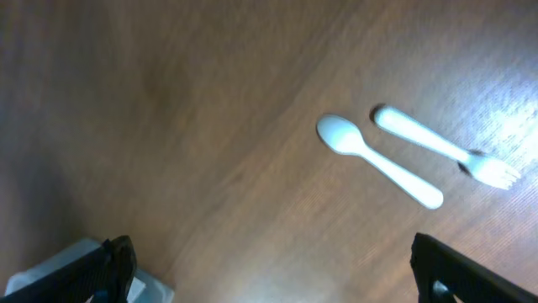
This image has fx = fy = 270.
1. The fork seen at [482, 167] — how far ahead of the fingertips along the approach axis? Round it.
Something like 7 inches.
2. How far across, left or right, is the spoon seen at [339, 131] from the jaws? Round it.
That's 3 inches to the right.
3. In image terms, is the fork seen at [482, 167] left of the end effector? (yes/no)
No
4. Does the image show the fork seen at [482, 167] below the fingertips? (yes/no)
No.
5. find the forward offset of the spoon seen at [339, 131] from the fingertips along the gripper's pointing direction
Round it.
8 inches more.
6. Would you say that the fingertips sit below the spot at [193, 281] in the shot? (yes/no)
No.
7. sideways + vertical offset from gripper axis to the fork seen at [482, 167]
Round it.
You'd move 8 inches to the right and 2 inches down.
